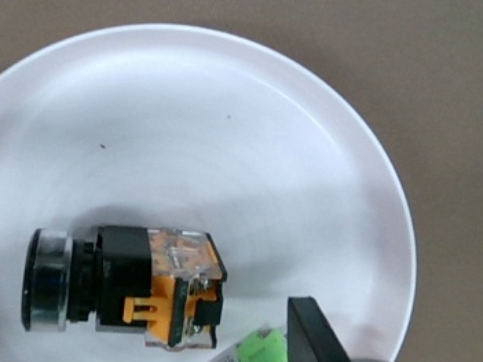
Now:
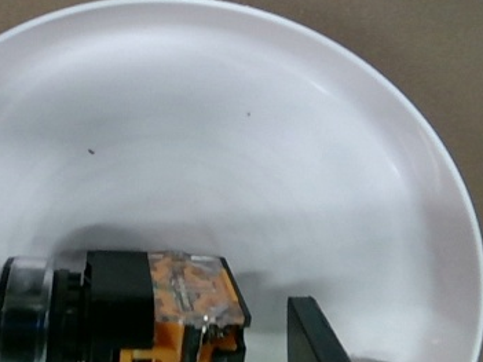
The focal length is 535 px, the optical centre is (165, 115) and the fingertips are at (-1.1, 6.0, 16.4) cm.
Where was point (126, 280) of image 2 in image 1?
[129, 246]
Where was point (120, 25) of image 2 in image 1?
[127, 46]
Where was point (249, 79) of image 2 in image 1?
[229, 89]
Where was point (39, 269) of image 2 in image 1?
[61, 237]
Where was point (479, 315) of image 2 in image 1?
[411, 281]
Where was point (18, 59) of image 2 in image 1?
[45, 73]
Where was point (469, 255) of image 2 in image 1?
[404, 235]
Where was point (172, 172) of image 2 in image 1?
[167, 163]
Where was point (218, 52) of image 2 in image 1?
[204, 68]
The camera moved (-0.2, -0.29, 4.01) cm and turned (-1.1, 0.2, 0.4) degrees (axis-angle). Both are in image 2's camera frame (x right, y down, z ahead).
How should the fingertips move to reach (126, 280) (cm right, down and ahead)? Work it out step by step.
Same point in image 1: (129, 246)
Lens distortion: small
With the camera's turn undone = (129, 246) rotated by (1.1, -0.2, -0.4) degrees = (128, 235)
Disparity in y = 235 - 280 = -45 px
Pixels from centre = 235 - 115 = 120 px
Depth = (focal length * move down - pixels from centre * move ahead) / disparity = (535 * (-0.29) - 120 * 4.01) / (-45) = (-155.15 - 481.2) / (-45) = -636.35 / (-45) = 14.1 cm
Right of the camera = (x - centre x) * depth / focal length = (126 - 165) * 14.1 / 535 = -1.0 cm
Down from the camera = (y - centre y) * depth / focal length = (280 - 115) * 14.1 / 535 = 4.3 cm
From the fingertips = (right, down, depth) - fingertips = (-1.0, 4.3, 14.1) - (-1.1, 6.0, 16.4) = (0.1, -1.7, -2.3) cm
Between the fingers? no
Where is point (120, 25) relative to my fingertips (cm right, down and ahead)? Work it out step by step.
Same point in image 1: (127, 46)
Lens distortion: small
With the camera's turn undone = (127, 46) rotated by (1.1, -0.2, -0.4) degrees = (125, 36)
Disparity in y = 36 - 25 = 11 px
Pixels from centre = 36 - 115 = -79 px
Depth = (focal length * move down - pixels from centre * move ahead) / disparity = (535 * (-0.29) - (-79) * 4.01) / 11 = (-155.15 - (-316.79)) / 11 = 161.64 / 11 = 14.7 cm
Right of the camera = (x - centre x) * depth / focal length = (120 - 165) * 14.7 / 535 = -1.2 cm
Down from the camera = (y - centre y) * depth / focal length = (25 - 115) * 14.7 / 535 = -2.5 cm
From the fingertips = (right, down, depth) - fingertips = (-1.2, -2.5, 14.7) - (-1.1, 6.0, 16.4) = (-0.1, -8.5, -1.7) cm
Between the fingers? no
